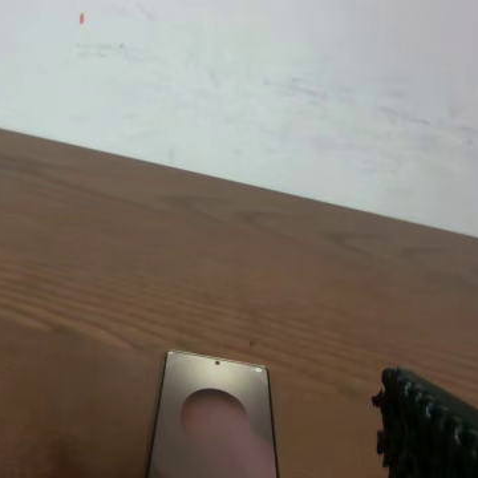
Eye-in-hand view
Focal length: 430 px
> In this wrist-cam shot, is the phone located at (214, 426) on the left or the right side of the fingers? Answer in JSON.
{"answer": "right"}
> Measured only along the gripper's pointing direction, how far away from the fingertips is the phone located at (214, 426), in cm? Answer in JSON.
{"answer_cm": 12.2}
